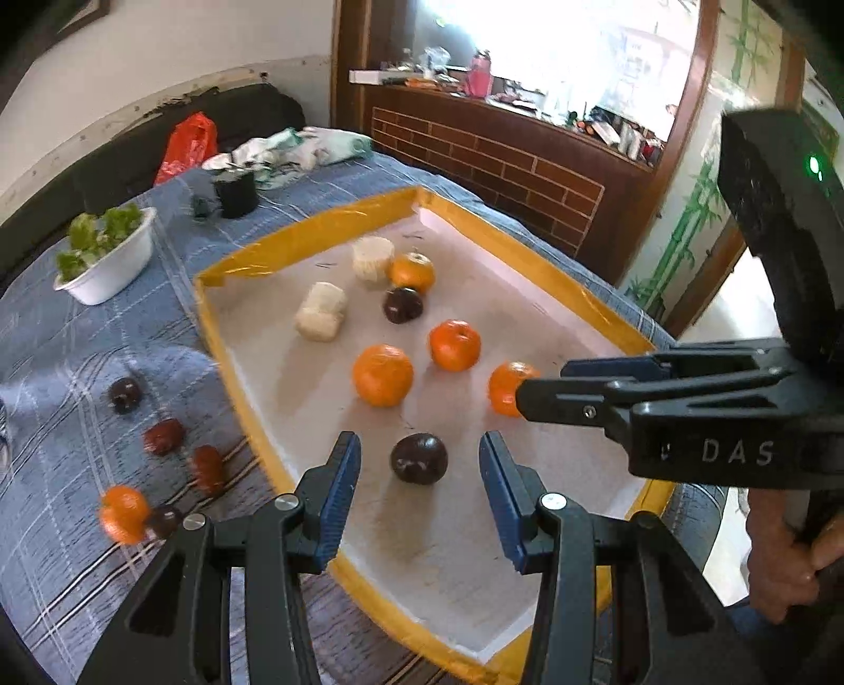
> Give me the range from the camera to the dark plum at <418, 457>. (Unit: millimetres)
I'd estimate 159 millimetres.
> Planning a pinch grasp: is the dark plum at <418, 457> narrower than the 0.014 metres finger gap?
No.
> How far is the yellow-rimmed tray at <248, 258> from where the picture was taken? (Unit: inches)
It's 9.0 inches away.
